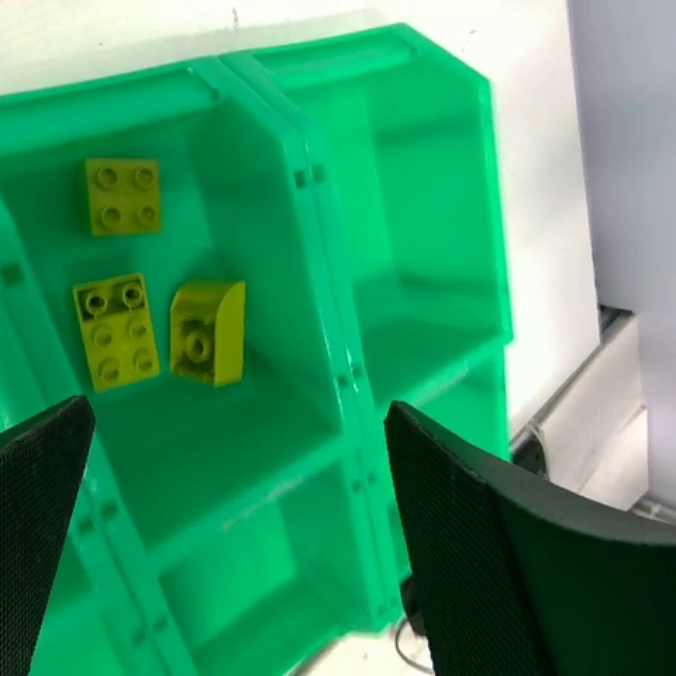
### With x increasing rightward, is the step dx from the yellow-green lego at pixel x=111, y=306 to the image centre positive?
yes

### After a quarter turn to the right, which edge would the yellow-green lego at pixel x=111, y=306 be closer to, the top or bottom?
top

### Would moving the gripper left in the camera's view bring it closer to the small yellow lego at pixel x=124, y=186?
yes

